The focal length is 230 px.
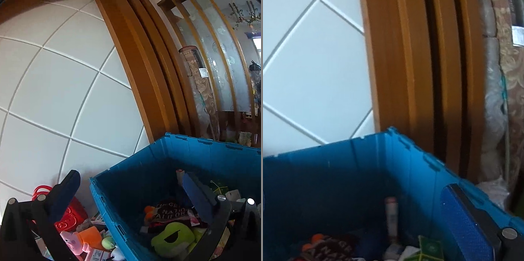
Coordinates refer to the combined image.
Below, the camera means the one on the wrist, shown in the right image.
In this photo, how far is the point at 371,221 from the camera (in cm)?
65.9

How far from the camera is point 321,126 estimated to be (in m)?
0.81

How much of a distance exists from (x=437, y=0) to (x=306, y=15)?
47.1 cm

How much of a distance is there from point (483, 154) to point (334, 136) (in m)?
0.72

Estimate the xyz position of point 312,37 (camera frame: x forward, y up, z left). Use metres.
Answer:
(0.706, 0.323, 0.271)

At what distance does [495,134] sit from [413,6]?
2.182 ft

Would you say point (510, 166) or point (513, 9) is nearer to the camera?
point (513, 9)

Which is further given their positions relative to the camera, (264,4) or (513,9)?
(513,9)

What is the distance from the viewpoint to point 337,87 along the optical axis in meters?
0.80

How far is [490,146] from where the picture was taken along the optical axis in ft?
3.40

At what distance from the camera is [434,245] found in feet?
1.32

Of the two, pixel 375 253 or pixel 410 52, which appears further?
pixel 410 52

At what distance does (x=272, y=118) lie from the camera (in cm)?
71.9

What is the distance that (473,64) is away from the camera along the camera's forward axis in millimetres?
868

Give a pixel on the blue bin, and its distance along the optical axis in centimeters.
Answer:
(342, 163), 58.9 centimeters

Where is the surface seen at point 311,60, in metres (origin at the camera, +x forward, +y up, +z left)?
(0.727, 0.244, 0.280)

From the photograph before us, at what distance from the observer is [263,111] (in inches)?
27.45

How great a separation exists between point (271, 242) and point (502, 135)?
1.03m
